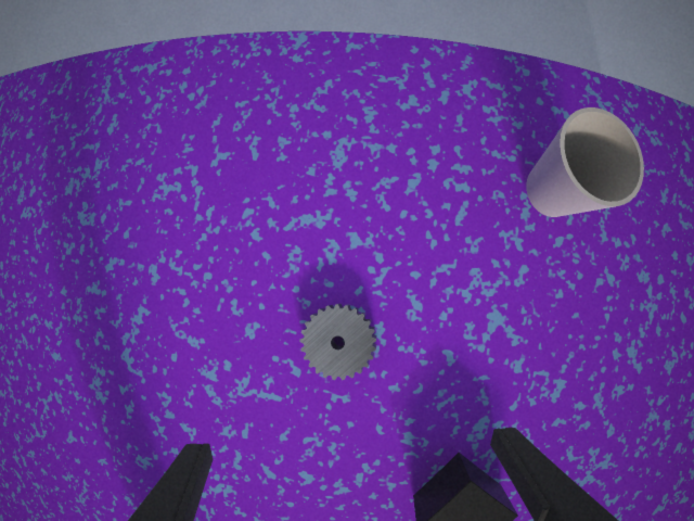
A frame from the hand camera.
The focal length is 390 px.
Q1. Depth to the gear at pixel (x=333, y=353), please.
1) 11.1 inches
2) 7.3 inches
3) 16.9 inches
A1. 1

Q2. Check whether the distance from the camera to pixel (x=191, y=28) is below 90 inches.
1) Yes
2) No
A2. 1

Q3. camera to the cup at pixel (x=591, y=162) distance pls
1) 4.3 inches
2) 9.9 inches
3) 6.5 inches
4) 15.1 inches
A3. 2

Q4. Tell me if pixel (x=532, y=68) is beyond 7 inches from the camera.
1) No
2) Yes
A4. 2

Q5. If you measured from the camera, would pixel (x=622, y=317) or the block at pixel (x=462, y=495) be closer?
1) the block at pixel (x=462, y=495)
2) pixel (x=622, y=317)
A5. 1

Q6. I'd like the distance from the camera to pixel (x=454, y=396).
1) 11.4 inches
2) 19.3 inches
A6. 1

